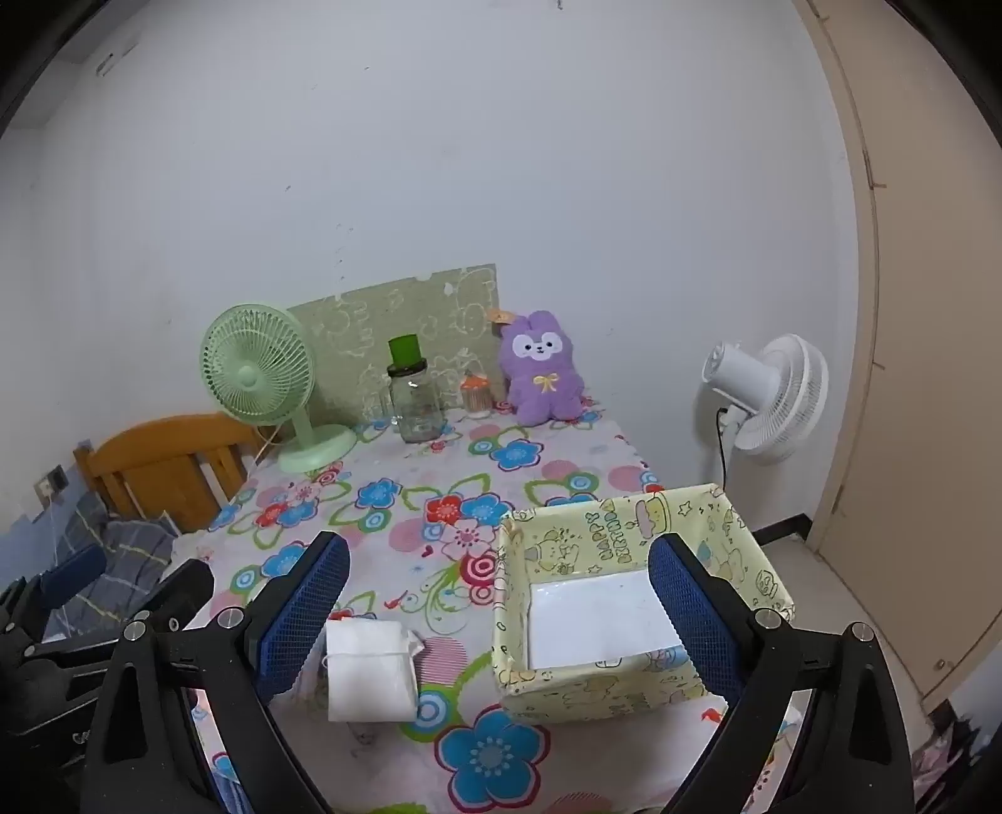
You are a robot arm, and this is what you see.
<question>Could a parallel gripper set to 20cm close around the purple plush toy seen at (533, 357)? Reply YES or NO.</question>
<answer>YES</answer>
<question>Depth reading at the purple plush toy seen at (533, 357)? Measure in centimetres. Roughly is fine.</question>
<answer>approximately 67cm</answer>
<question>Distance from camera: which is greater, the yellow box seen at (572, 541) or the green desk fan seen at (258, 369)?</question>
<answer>the green desk fan</answer>
